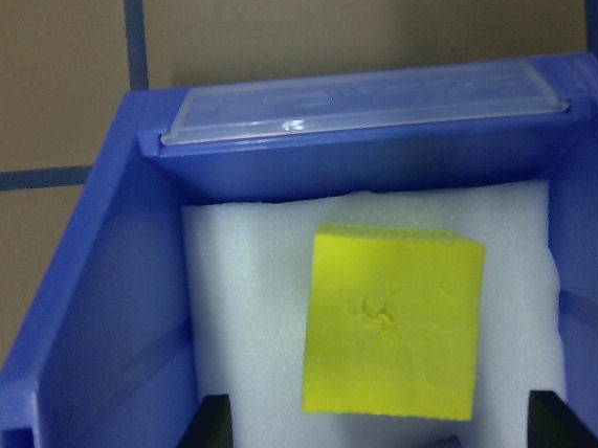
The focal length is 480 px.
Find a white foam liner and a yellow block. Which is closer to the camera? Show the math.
White foam liner: at (245, 325), depth: about 22.7 cm
Yellow block: at (394, 318), depth: about 16.3 cm
Depths: 16.3 < 22.7
Answer: yellow block
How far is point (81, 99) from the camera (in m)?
0.256
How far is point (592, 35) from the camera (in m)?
0.250
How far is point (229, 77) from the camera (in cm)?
25.6
